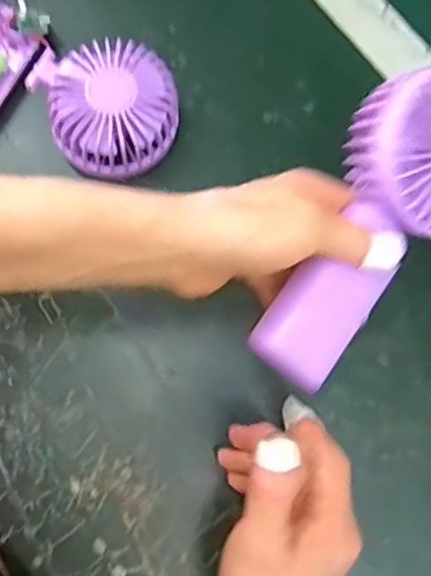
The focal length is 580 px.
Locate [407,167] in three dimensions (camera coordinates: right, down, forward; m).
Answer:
(0.092, -0.059, 0.296)

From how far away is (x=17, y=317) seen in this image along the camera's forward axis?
37.3 cm

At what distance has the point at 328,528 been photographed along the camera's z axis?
0.286 m

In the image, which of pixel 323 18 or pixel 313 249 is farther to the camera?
pixel 323 18

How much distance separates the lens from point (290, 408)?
33.2 centimetres

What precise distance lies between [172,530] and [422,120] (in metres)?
0.266

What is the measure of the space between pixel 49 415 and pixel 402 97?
271 millimetres

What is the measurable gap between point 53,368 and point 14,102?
19.8 centimetres

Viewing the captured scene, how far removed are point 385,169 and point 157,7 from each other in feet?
0.776

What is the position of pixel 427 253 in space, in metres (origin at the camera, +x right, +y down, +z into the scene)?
(0.139, -0.023, 0.409)

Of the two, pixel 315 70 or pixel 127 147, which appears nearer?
pixel 127 147

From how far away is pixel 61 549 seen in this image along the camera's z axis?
34.7 centimetres

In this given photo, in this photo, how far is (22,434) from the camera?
0.360 metres

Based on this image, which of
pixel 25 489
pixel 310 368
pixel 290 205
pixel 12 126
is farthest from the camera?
pixel 12 126

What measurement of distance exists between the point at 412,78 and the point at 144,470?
26.5 cm

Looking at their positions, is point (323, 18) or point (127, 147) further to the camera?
point (323, 18)

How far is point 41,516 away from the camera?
1.146 feet

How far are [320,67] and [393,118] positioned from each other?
15.3 centimetres

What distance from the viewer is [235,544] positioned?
0.285m

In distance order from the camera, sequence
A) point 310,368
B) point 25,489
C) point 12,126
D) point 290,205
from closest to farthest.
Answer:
point 290,205 < point 310,368 < point 25,489 < point 12,126

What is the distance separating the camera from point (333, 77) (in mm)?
423

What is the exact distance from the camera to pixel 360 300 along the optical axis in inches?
12.01

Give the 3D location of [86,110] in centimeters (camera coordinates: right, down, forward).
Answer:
(-8.3, -11.3, 36.1)
